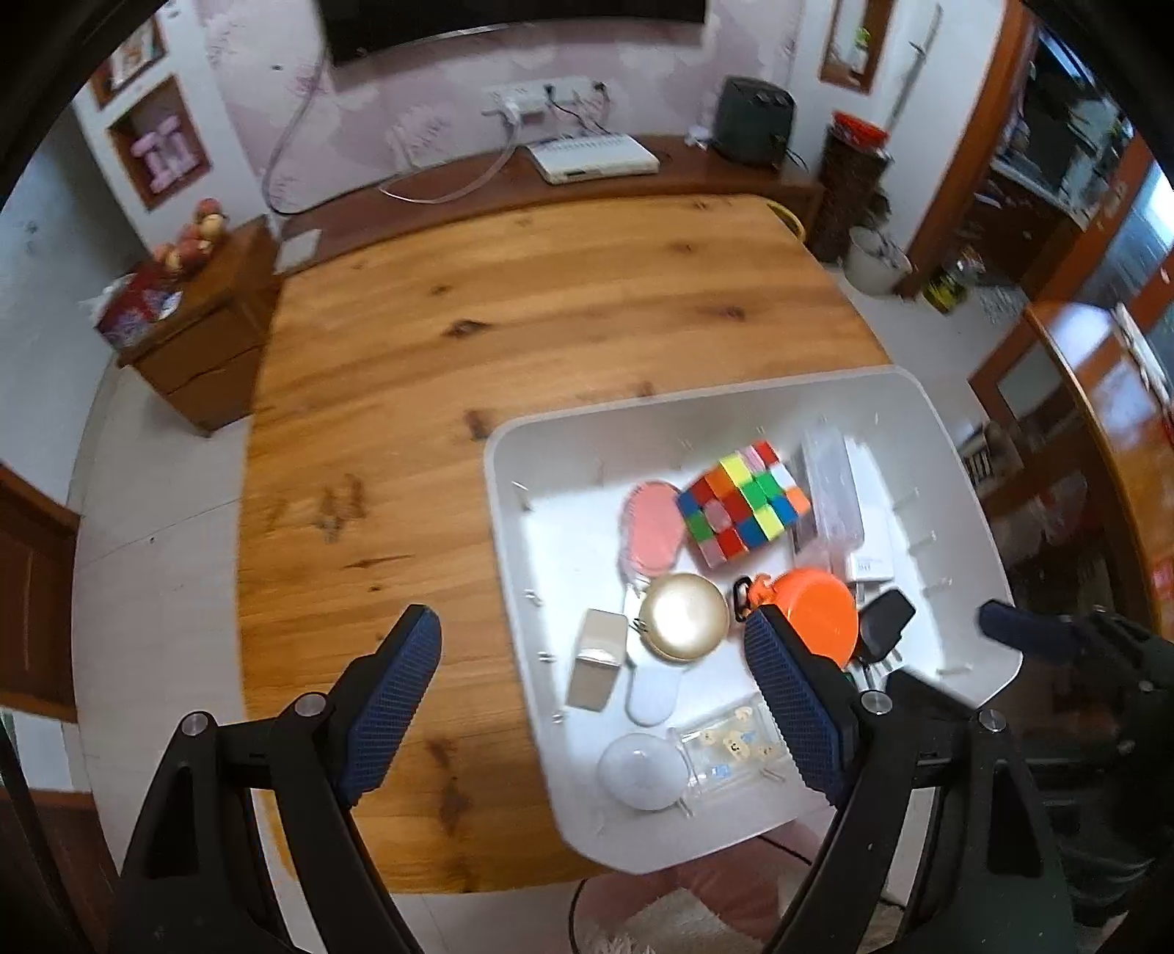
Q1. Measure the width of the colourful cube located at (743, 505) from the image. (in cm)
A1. It's about 5.3 centimetres across.

